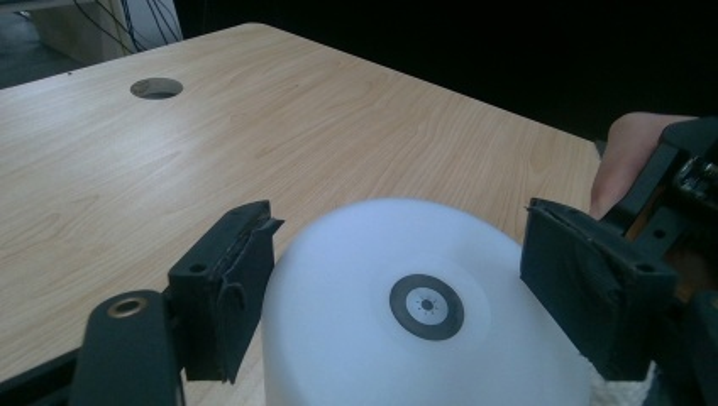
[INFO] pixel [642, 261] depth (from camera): 6 centimeters
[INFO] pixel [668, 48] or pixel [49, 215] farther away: pixel [668, 48]
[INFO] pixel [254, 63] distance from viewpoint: 46 centimeters
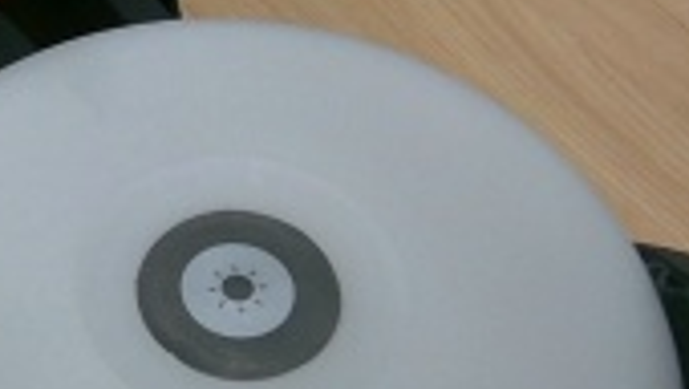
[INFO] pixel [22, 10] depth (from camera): 17 centimeters
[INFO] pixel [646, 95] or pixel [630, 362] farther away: pixel [646, 95]
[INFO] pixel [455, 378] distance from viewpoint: 8 centimeters
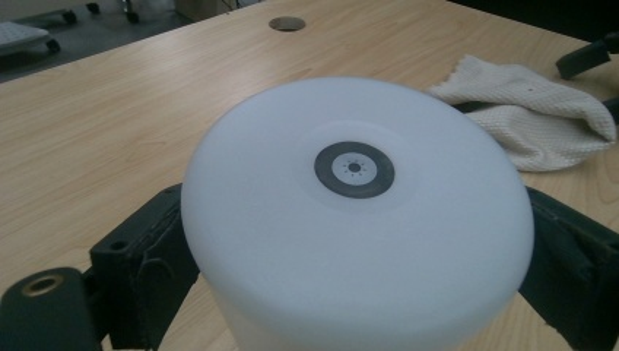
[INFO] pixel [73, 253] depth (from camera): 19 centimeters
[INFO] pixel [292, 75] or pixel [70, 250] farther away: pixel [292, 75]
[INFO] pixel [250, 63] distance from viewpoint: 34 centimeters
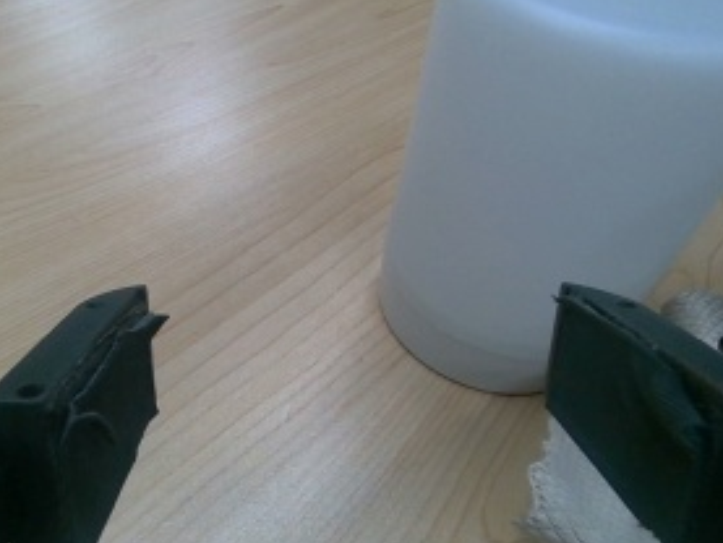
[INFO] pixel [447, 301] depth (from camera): 18 centimeters
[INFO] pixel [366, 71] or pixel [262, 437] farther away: pixel [366, 71]
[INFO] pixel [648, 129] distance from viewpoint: 12 centimeters
